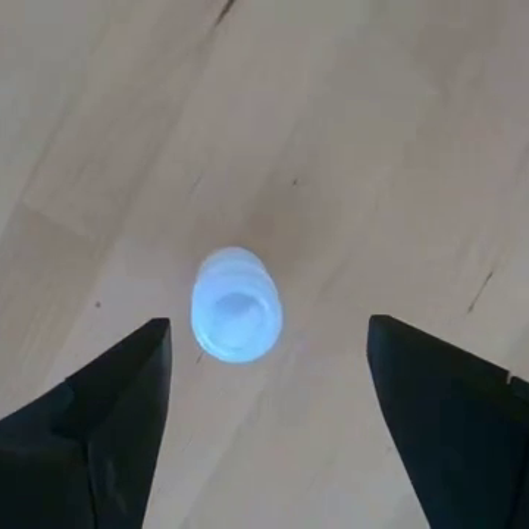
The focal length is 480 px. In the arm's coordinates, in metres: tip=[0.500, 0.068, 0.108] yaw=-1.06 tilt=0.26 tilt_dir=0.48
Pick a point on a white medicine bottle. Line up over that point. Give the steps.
White medicine bottle: pixel (235, 306)
Spot straight below the gripper: (257, 299)
Error right in the picture ≈ -0.007 m
Error up in the picture ≈ -0.003 m
Picture right, in the arm's axes = (cos(yaw), sin(yaw)) = (cos(-1.06), sin(-1.06)) = (0.489, -0.872)
Picture up, in the arm's axes = (-sin(yaw), cos(yaw)) = (0.872, 0.489)
Move = error right × picture right + error up × picture up = -0.007 × (0.489, -0.872) + (-0.003) × (0.872, 0.489) = (-0.006, 0.005) m
Target = tip + move = (0.500, 0.068) + (-0.006, 0.005) = (0.494, 0.073) m
Distance to move = √((-0.006)² + 0.005²) = 0.008 m
Lined up to begin with (within 0.02 m)? 0.008 < 0.02, so yes
